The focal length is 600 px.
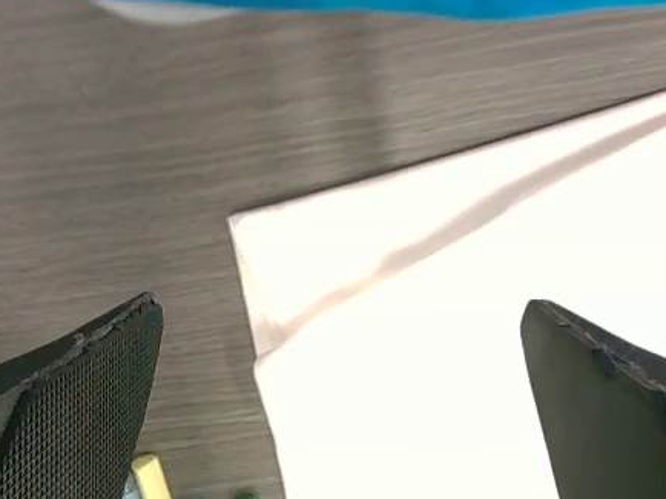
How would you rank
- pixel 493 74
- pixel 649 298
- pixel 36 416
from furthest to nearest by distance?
pixel 649 298
pixel 493 74
pixel 36 416

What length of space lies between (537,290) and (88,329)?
214 mm

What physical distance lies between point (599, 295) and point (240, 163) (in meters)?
0.178

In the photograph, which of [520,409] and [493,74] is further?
[520,409]

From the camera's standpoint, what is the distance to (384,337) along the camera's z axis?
0.928 ft

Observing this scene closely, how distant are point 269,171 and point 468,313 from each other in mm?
113

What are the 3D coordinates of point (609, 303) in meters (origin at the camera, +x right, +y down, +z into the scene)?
(0.132, 0.026, 0.281)

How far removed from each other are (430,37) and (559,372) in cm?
17.6

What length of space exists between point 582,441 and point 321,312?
176 millimetres

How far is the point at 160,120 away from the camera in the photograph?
26.2 cm

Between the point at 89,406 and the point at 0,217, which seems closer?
the point at 89,406

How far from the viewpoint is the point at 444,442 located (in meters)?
0.294

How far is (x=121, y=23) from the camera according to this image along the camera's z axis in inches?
9.99

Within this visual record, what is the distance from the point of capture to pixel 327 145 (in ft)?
0.869

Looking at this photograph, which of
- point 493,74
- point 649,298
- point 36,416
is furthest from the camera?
point 649,298

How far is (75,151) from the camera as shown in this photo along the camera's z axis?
0.867 ft

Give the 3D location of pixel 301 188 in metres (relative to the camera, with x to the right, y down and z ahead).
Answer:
(-0.014, -0.027, 0.269)

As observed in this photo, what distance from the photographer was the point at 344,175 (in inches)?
10.54

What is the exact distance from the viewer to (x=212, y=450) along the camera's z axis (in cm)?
29.3

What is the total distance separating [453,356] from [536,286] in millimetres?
51

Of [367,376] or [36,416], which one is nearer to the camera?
[36,416]

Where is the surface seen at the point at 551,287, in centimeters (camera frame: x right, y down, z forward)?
(10.3, 1.8, 27.9)

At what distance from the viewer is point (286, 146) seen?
265mm
